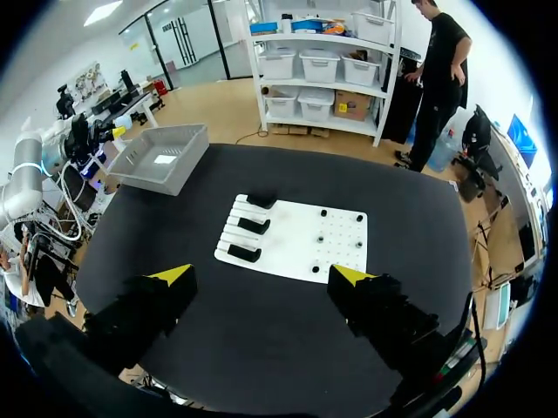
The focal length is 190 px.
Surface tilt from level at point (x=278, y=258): 1°
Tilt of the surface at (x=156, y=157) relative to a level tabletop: 3°
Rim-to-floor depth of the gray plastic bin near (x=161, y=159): 3 in
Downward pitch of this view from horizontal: 58°
